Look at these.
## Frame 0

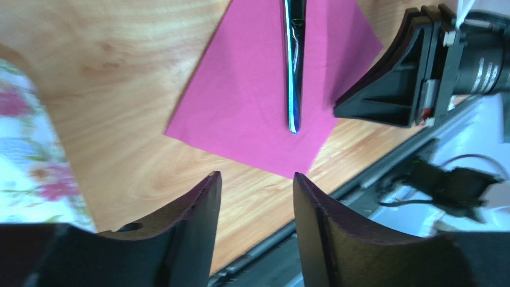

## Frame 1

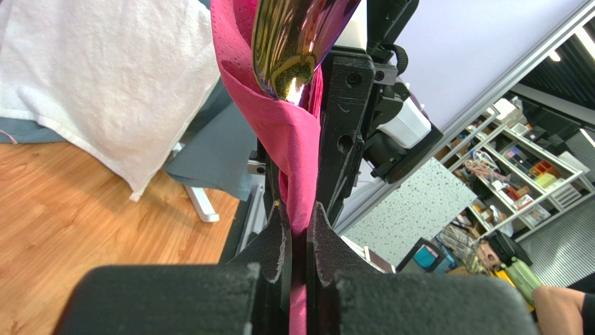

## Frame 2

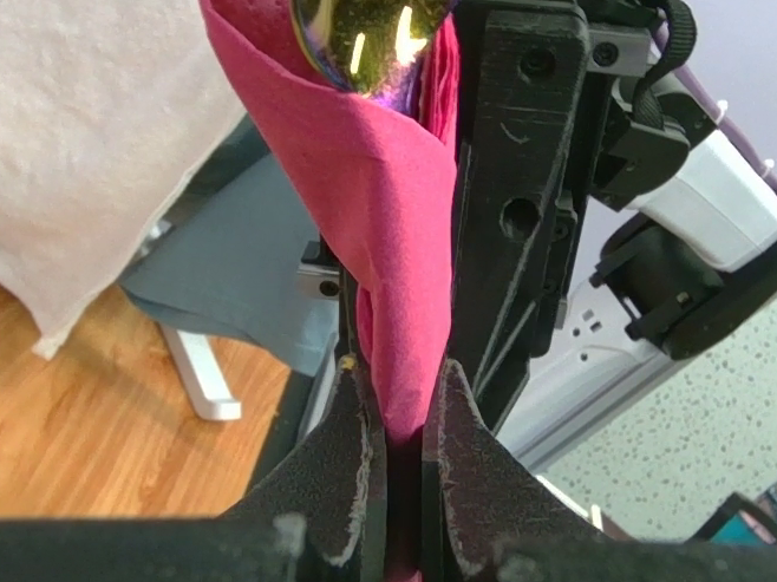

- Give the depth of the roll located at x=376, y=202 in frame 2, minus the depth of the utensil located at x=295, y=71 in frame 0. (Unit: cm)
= -15.5
